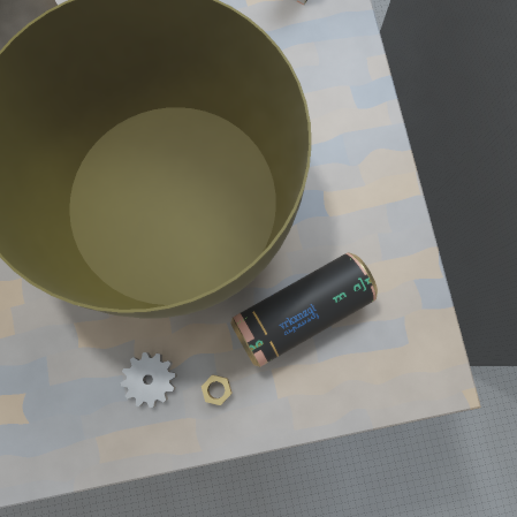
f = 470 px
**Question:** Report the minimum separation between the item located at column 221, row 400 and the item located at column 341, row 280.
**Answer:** 3 centimeters

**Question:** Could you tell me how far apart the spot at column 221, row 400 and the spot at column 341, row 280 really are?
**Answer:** 16 centimeters

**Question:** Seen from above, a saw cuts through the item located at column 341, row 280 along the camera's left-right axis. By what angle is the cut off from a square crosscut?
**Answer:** 64 degrees

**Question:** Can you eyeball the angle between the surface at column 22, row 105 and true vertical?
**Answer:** 4 degrees

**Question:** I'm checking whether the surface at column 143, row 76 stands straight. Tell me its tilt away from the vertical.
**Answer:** 14 degrees

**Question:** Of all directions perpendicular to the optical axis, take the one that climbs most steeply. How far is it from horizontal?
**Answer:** 13 degrees

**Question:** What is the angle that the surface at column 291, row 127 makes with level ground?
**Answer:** 85 degrees

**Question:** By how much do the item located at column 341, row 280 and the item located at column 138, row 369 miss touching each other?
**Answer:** 7 centimeters

